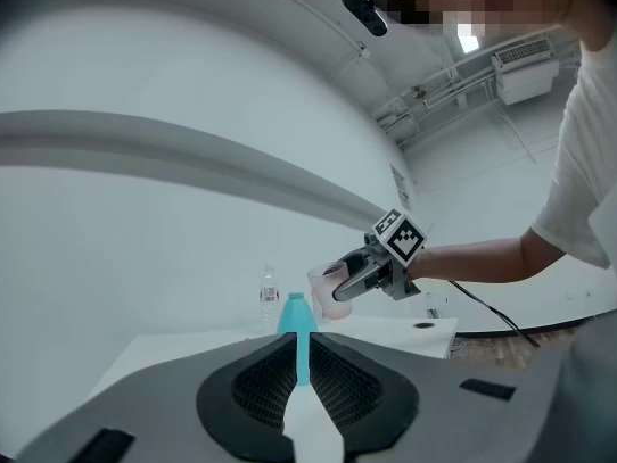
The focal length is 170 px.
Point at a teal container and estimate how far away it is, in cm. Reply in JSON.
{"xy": [297, 317], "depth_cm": 25.2}
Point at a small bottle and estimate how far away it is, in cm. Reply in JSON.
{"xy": [270, 299], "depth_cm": 49.9}
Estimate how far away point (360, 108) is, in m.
1.729
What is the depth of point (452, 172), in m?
1.929
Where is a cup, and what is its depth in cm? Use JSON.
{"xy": [330, 275], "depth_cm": 29.6}
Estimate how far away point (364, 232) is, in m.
1.358
